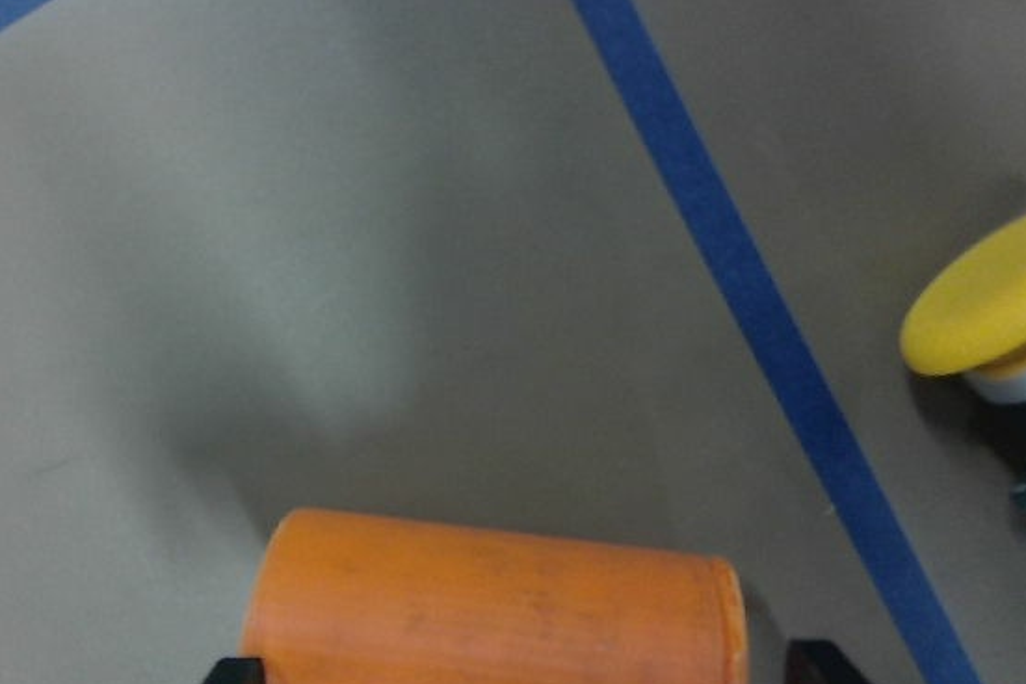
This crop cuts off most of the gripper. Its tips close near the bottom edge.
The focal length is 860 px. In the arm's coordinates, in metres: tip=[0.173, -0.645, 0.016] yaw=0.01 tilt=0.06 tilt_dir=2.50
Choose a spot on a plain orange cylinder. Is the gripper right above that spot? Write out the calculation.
Plain orange cylinder: pixel (458, 660)
Where the gripper would land: (516, 665)
Gap right in the image: about -0.010 m
Gap up in the image: about 0.010 m
Image right, in the arm's axes = (cos(yaw), sin(yaw)) = (cos(0.01), sin(0.01)) = (1.000, 0.010)
Image up, in the arm's axes = (-sin(yaw), cos(yaw)) = (-0.010, 1.000)
Move = gap right * image right + gap up * image up = -0.010 * (1.000, 0.010) + 0.010 * (-0.010, 1.000) = (-0.010, 0.010) m
Goal = tip + move = (0.173, -0.645) + (-0.010, 0.010) = (0.163, -0.635) m
Distance to move = sqrt((-0.010)^2 + 0.010^2) = 0.014 m
Lined up (within 0.02 m)? 0.014 < 0.02, so yes
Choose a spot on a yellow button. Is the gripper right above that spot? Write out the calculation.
Yellow button: pixel (974, 315)
Where the gripper would land: (516, 665)
Gap right in the image: about 0.076 m
Gap up in the image: about 0.064 m
Image right, in the arm's axes = (cos(yaw), sin(yaw)) = (cos(0.01), sin(0.01)) = (1.000, 0.010)
Image up, in the arm's axes = (-sin(yaw), cos(yaw)) = (-0.010, 1.000)
Move = gap right * image right + gap up * image up = 0.076 * (1.000, 0.010) + 0.064 * (-0.010, 1.000) = (0.075, 0.065) m
Goal = tip + move = (0.173, -0.645) + (0.075, 0.065) = (0.248, -0.580) m
Distance to move = sqrt(0.075^2 + 0.065^2) = 0.099 m
Lined up (within 0.02 m)? 0.099 >= 0.02, so no
